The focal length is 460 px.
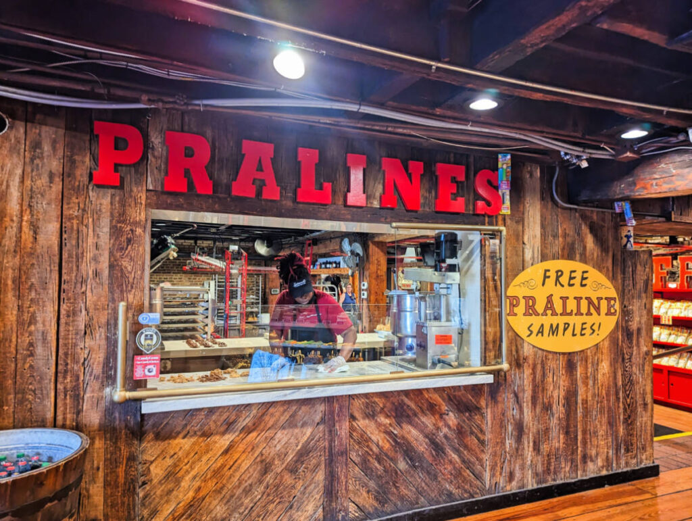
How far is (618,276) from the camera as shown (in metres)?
3.96

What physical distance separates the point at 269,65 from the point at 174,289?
1.46m

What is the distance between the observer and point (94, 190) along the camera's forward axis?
2.54 metres

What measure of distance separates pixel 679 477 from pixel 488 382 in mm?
2229

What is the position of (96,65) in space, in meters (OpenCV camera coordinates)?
(-1.27, -1.00, 2.36)

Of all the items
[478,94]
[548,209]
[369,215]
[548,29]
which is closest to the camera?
[548,29]

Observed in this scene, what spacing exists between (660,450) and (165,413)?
4862 mm

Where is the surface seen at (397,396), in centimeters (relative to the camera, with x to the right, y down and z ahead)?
(35, 94, 319)

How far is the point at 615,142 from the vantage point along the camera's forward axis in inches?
125

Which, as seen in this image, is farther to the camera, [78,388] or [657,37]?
[78,388]

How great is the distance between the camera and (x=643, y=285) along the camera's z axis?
407cm

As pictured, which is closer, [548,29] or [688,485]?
[548,29]

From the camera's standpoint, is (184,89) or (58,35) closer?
(58,35)

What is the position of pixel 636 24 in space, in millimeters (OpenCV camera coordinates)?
(1090, -886, 1729)

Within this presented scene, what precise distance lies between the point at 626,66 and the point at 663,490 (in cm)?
339

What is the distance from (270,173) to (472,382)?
2032 millimetres

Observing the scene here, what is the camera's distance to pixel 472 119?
9.14 feet

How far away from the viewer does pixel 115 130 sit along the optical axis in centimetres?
256

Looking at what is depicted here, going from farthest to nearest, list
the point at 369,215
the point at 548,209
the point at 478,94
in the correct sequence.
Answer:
1. the point at 548,209
2. the point at 369,215
3. the point at 478,94

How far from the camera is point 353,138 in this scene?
3156 millimetres

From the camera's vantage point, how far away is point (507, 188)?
11.6 feet

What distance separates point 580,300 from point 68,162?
12.3 ft

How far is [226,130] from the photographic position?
112 inches
